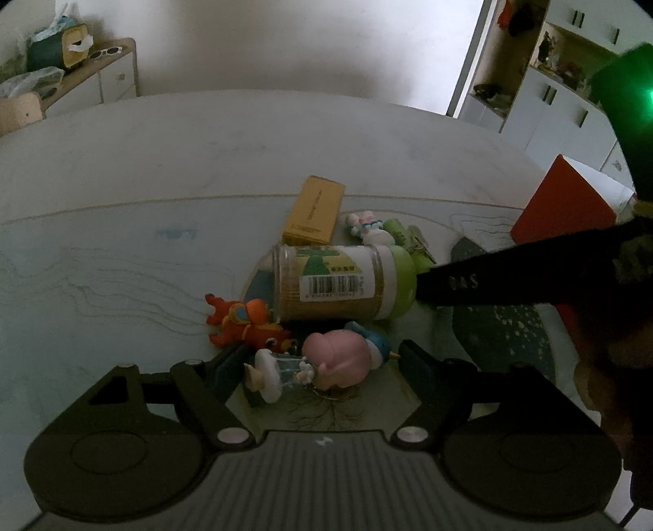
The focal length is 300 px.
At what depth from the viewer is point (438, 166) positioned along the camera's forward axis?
0.350 m

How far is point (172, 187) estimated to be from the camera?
0.802 ft

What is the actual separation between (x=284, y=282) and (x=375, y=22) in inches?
44.39

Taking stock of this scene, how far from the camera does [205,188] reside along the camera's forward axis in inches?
9.81

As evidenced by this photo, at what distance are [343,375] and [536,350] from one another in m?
0.169

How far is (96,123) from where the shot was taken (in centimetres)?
31.9

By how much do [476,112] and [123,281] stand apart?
3.031 meters

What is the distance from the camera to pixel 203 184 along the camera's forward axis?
0.252m

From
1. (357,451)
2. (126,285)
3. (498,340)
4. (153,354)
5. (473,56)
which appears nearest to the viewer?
(357,451)

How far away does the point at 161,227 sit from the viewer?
0.212 metres

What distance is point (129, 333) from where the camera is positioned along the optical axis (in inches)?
6.10

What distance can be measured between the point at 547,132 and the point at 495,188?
2074 mm

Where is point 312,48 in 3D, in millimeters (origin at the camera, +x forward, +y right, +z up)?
(864, -42, 785)

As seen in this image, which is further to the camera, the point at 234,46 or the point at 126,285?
the point at 234,46

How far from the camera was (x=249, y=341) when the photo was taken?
15.5 cm

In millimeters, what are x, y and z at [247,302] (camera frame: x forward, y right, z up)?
(185, -48, -18)

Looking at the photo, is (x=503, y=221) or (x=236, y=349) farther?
(x=503, y=221)

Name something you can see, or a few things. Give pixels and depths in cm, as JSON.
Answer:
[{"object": "pink-haired plastic doll figurine", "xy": [327, 364], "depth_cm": 13.3}, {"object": "counter", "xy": [245, 147], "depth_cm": 30.2}]
